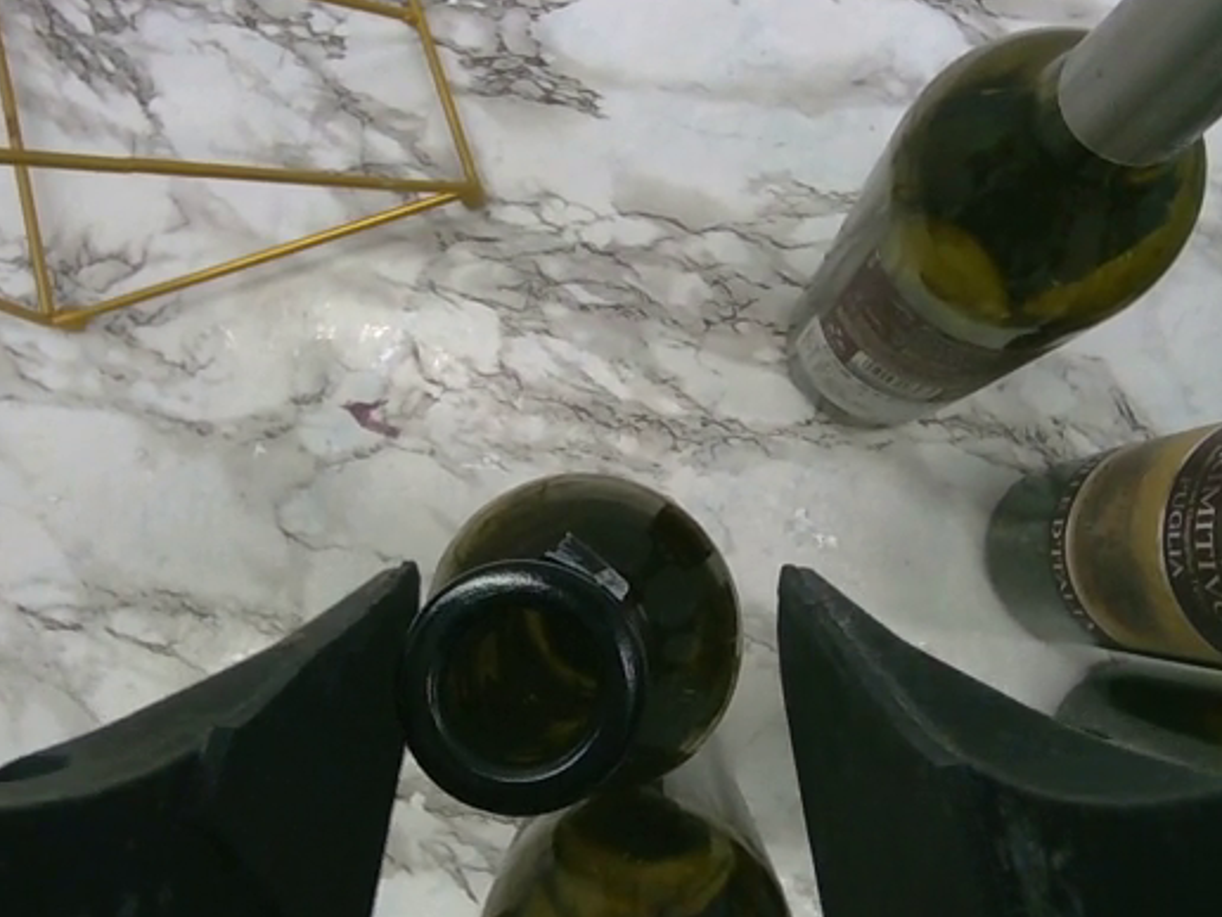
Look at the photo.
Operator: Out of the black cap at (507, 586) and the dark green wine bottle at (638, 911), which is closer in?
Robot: The black cap
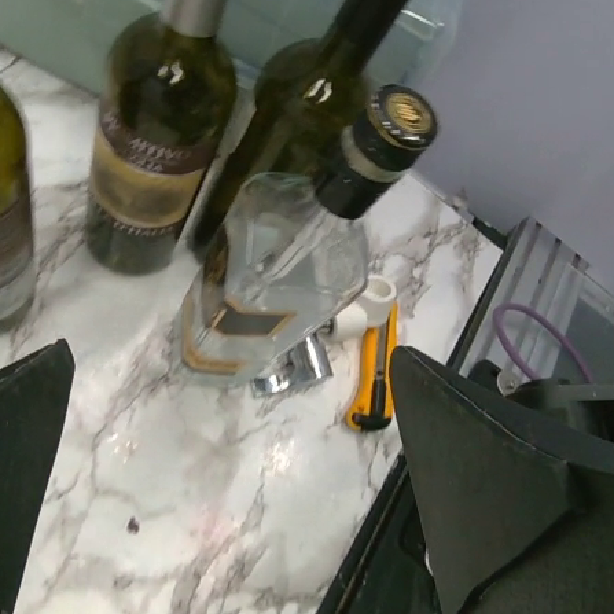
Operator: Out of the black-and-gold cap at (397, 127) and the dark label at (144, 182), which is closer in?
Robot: The black-and-gold cap
